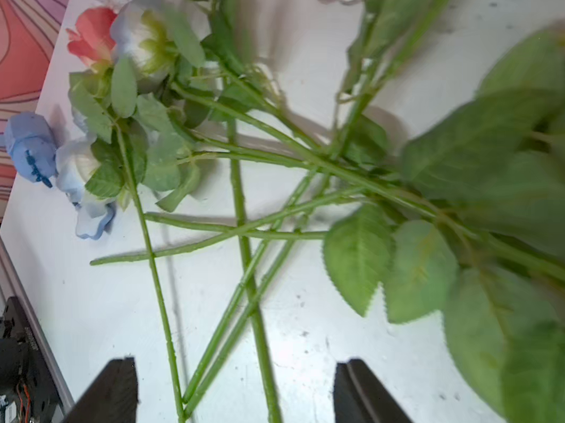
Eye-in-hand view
**Question:** Quick one: is the pink bud under 8 centimeters wide?
**Answer:** yep

**Question:** Estimate how far from the lens the pink bud is. Report lengths in cm. A rough figure will do.
**Answer:** 34 centimeters

